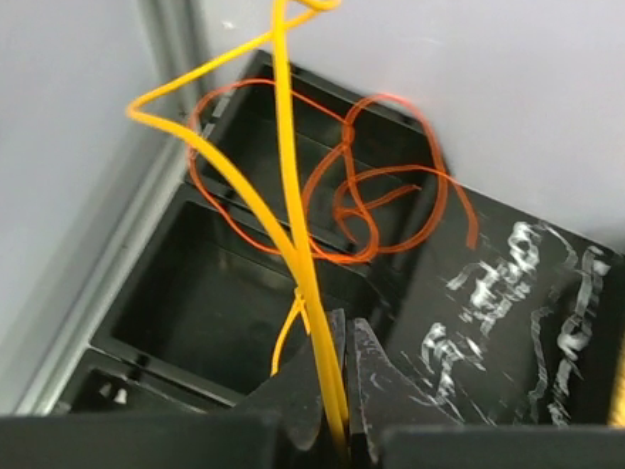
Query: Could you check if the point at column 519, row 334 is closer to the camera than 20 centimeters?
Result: No
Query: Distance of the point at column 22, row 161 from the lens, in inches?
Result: 12.8 inches
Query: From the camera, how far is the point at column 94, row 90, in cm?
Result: 37.0 centimeters
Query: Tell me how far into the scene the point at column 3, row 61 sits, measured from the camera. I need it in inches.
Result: 11.0 inches
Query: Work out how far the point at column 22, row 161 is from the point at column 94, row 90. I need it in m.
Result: 0.071 meters
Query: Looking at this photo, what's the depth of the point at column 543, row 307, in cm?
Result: 45.9 centimeters
